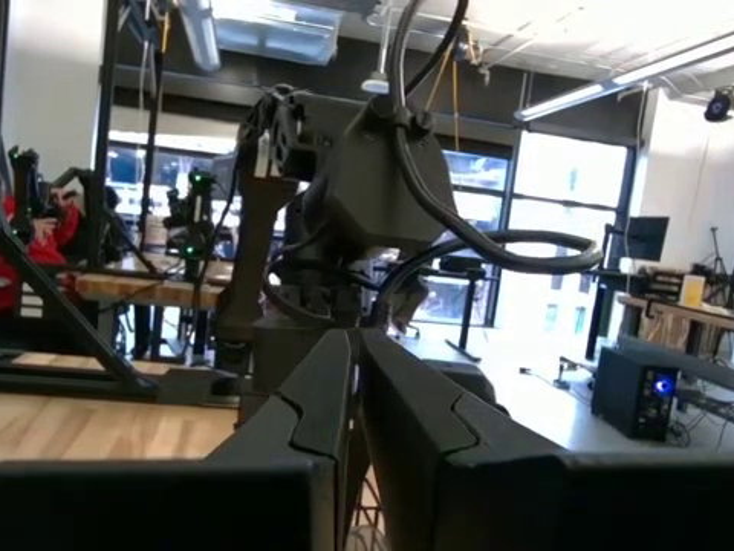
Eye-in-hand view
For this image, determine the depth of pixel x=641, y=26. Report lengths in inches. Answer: 155.8 in
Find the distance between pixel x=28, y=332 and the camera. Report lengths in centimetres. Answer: 164.4 cm
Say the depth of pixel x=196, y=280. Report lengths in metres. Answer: 1.632 m
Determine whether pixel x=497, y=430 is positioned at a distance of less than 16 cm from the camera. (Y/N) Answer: Y
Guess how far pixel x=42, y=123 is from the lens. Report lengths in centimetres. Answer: 318.8 cm
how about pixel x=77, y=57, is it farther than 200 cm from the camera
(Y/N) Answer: Y
